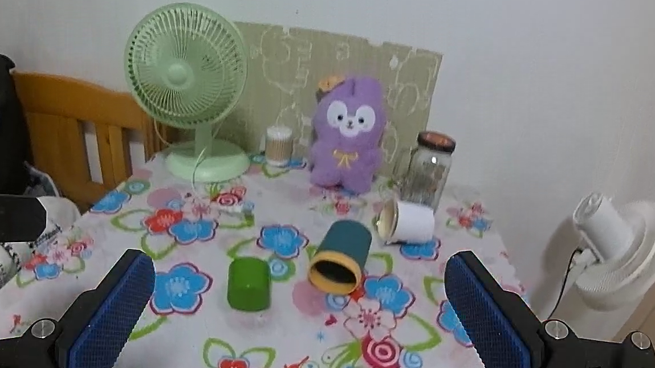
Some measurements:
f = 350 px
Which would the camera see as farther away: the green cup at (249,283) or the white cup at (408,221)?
the white cup
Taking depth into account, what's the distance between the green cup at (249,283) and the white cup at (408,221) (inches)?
10.2 inches
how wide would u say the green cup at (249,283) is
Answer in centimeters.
4.8 centimeters
